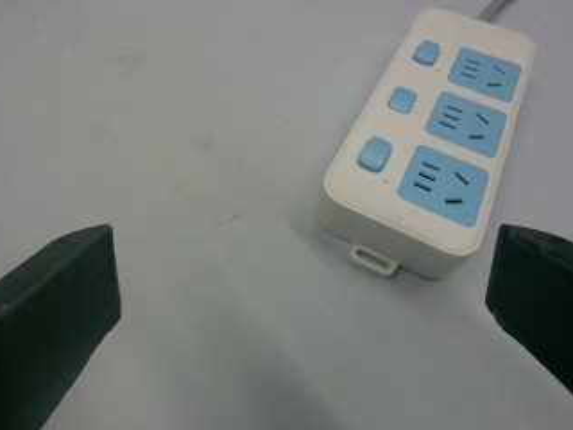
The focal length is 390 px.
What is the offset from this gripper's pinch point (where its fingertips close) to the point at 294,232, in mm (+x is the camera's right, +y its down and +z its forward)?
(0, 2, 79)

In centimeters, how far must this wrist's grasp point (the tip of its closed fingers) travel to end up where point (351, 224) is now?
6.6

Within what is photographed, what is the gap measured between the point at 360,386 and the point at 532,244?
10.0cm

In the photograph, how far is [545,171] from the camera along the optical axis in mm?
221

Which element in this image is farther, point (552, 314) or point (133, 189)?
point (133, 189)

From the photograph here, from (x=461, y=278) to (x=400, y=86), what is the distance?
101mm

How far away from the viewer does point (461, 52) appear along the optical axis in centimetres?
22.3

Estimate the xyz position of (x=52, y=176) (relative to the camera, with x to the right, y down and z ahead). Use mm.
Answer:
(-123, -20, 198)

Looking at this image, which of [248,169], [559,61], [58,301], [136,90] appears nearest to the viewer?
[58,301]

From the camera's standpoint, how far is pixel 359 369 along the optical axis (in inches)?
6.30

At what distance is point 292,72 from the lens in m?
0.250

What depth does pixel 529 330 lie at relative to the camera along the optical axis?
0.084 m

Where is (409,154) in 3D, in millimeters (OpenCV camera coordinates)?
(57, -28, 183)

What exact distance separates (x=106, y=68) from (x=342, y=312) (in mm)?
207

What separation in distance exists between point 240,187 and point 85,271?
0.426ft

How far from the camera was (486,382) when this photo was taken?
0.528 feet

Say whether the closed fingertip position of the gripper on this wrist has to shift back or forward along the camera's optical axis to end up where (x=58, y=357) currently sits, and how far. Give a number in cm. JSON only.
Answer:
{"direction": "back", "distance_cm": 4.4}

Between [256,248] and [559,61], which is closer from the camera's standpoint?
[256,248]

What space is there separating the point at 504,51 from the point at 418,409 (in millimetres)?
198

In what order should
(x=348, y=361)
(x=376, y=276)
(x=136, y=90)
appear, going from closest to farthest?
(x=348, y=361), (x=376, y=276), (x=136, y=90)

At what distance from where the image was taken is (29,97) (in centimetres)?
22.6

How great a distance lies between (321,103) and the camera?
23.7 centimetres

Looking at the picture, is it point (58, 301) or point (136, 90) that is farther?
point (136, 90)

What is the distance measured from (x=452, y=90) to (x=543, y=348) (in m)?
0.160

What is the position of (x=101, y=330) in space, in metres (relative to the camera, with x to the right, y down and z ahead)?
(-0.040, 0.025, 0.083)

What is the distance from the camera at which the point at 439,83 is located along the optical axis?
209 mm

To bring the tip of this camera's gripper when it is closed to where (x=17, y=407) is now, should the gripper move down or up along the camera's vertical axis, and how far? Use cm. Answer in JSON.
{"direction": "down", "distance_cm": 2.4}
